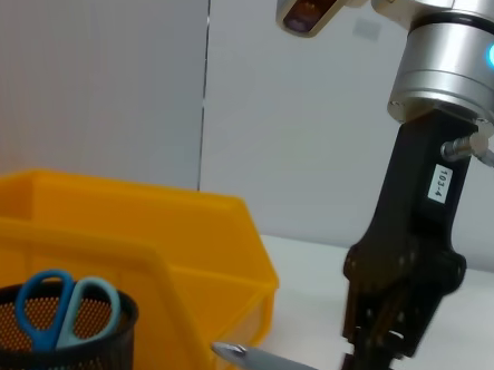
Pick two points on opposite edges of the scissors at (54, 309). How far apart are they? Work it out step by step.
Physical span ≈ 5.2 cm
Opposite edges: (16, 318), (118, 295)
Span in the image = √((118 - 16)² + (318 - 295)²) = 105 px
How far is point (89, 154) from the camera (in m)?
0.631
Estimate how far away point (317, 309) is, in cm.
63.2
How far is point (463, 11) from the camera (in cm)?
37.2
